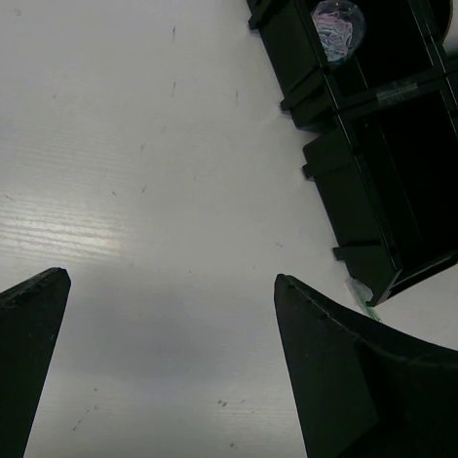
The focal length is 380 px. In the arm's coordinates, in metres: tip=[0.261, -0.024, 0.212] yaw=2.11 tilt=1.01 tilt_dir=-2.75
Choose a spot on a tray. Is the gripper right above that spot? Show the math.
Tray: at (340, 195)
Going straight down, the gripper lands at: (126, 280)
Error right in the image ≈ 0.192 m
Error up in the image ≈ 0.080 m
Image right, in the arm's axes = (cos(yaw), sin(yaw)) = (cos(2.11), sin(2.11)) = (-0.513, 0.858)
Image up, in the arm's axes = (-sin(yaw), cos(yaw)) = (-0.858, -0.513)
Move = error right × image right + error up × image up = 0.192 × (-0.513, 0.858) + 0.080 × (-0.858, -0.513) = (-0.167, 0.124) m
New position = tip + move = (0.261, -0.024) + (-0.167, 0.124) = (0.094, 0.100) m
Distance to move = √((-0.167)² + 0.124²) = 0.208 m
Lined up (within 0.02 m)? 0.208 ≥ 0.02, so no
